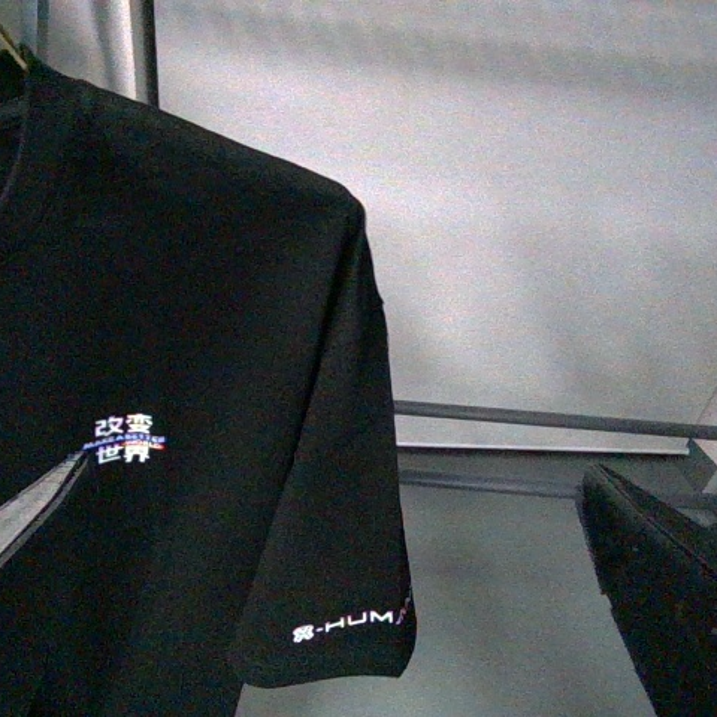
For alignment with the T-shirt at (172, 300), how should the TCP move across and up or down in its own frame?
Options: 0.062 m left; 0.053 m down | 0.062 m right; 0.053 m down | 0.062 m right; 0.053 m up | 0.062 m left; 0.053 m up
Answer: 0.062 m left; 0.053 m down
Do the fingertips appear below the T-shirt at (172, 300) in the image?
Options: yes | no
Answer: yes
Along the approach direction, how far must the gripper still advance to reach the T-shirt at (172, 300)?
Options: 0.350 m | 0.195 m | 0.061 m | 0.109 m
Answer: 0.195 m
